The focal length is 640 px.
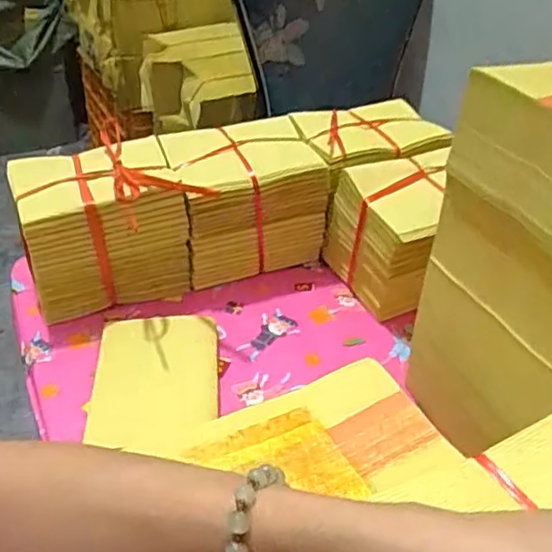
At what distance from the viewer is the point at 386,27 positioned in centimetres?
150.7

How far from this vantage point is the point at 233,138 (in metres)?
0.724

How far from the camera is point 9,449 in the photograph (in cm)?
28.8

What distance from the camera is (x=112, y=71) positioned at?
1845mm

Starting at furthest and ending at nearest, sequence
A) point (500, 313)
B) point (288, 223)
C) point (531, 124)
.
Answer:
point (288, 223) > point (500, 313) > point (531, 124)

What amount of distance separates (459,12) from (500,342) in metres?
1.293

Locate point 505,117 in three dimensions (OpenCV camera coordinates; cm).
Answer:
(14.9, -10.4, 42.7)

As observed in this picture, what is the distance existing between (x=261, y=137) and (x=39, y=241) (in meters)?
0.274

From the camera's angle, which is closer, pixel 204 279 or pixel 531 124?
pixel 531 124

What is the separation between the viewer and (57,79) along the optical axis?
219.7 centimetres

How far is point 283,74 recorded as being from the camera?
141.0cm

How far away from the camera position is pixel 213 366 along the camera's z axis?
0.631 meters

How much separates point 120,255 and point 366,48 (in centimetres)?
111.9

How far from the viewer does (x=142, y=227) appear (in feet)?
2.104

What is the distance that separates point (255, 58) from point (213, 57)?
341 millimetres

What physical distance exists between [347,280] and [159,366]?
0.787 ft

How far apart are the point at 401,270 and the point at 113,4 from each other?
1.539 metres

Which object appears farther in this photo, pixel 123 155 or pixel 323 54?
pixel 323 54

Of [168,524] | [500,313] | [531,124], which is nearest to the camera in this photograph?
[168,524]

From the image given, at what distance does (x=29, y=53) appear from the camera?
2088 mm

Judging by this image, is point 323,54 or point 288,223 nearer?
point 288,223

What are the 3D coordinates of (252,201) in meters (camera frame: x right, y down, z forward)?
(-0.026, -0.079, 0.674)

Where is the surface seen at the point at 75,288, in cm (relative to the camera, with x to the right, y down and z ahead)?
(-20.9, 1.4, 65.2)
